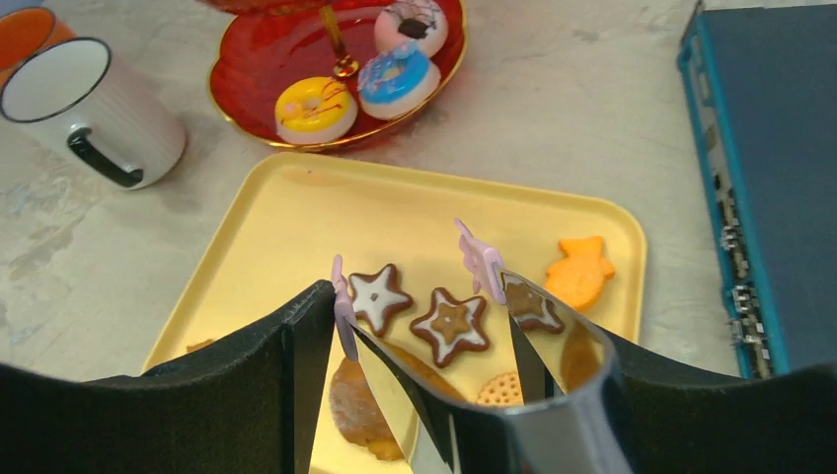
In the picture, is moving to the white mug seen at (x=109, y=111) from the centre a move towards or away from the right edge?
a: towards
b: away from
b: away from
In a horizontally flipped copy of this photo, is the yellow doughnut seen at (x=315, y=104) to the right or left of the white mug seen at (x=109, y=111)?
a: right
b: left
b: left
